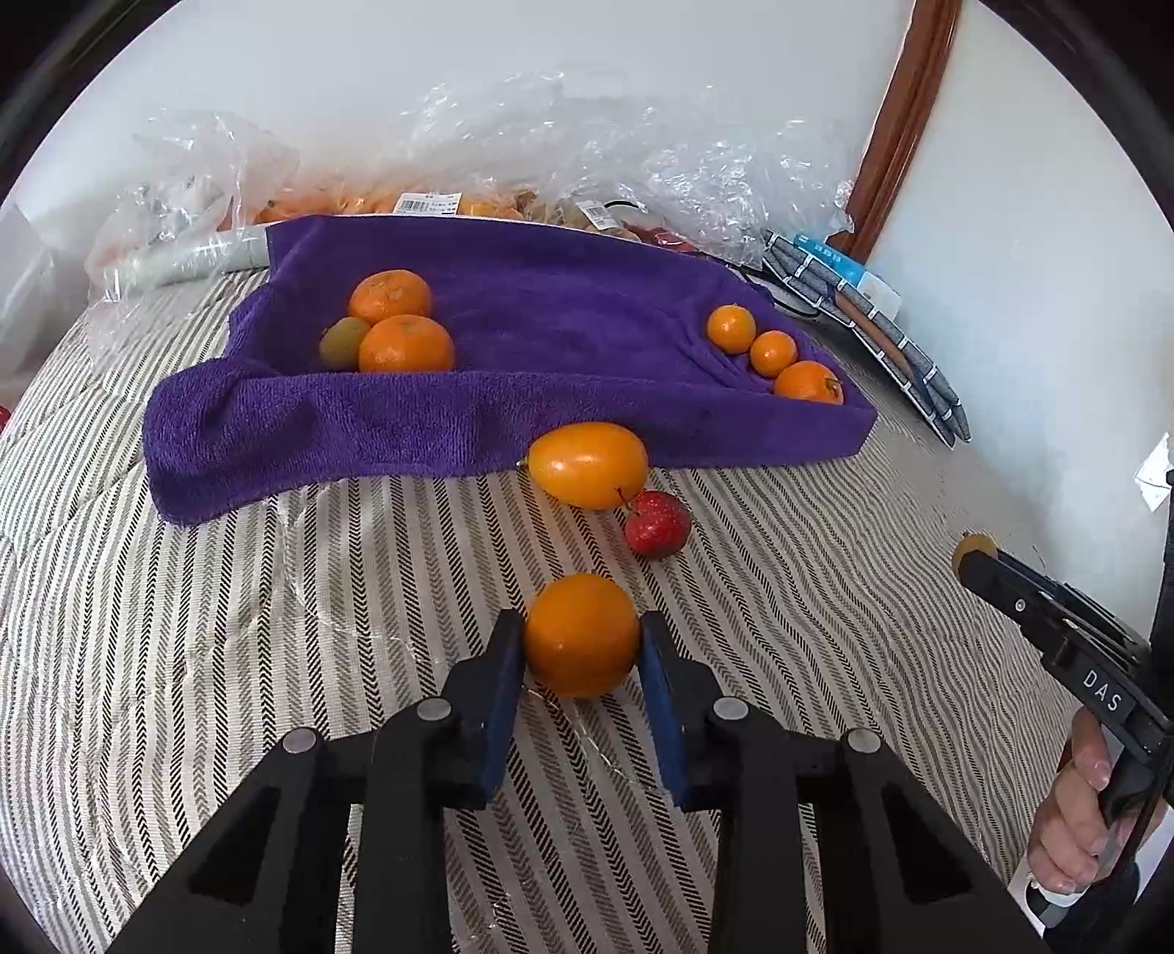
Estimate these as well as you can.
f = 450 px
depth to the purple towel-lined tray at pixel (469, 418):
14.4 cm
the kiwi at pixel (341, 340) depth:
16.2 cm
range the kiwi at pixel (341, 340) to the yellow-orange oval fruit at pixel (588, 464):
11.8 cm
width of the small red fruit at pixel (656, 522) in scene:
2.2 cm
